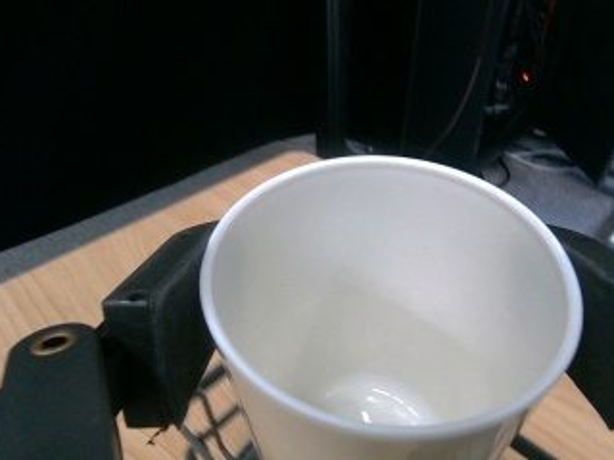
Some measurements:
the white paper cup @ (388,317) camera depth ... 0.138 meters
lens-to-pixel (463,378) distance ... 0.119 meters
pixel (336,370) distance from lens ... 0.152 meters
distance from camera to pixel (365,436) ... 0.055 meters
